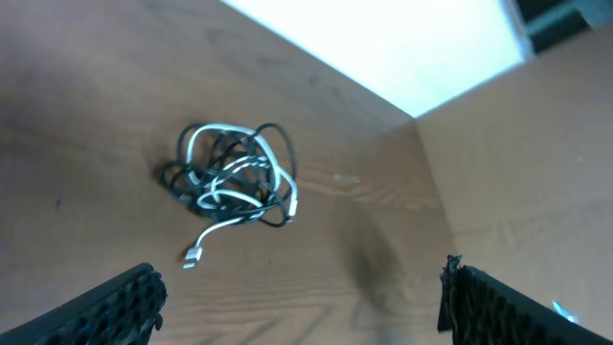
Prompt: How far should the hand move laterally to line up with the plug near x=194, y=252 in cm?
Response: left by 12.5

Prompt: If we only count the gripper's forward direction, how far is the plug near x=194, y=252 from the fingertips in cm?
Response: 19.6

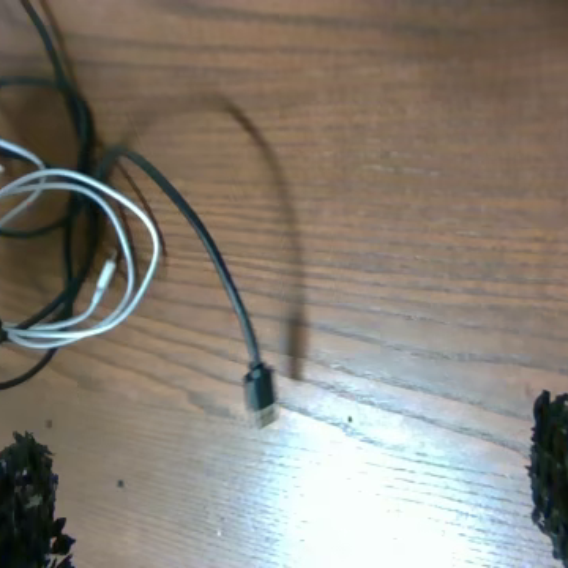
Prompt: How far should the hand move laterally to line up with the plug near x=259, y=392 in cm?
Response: left by 0.9

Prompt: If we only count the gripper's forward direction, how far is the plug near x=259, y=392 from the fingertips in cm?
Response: 15.7

